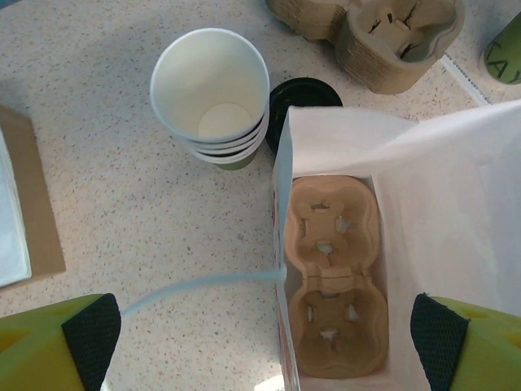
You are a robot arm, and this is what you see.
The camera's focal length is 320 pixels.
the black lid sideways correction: right: 40 millimeters
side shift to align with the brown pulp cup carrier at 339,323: right: 84 millimeters
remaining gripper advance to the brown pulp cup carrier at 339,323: 187 millimeters
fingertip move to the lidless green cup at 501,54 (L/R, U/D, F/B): right: 275 millimeters, up: 52 millimeters, forward: 339 millimeters
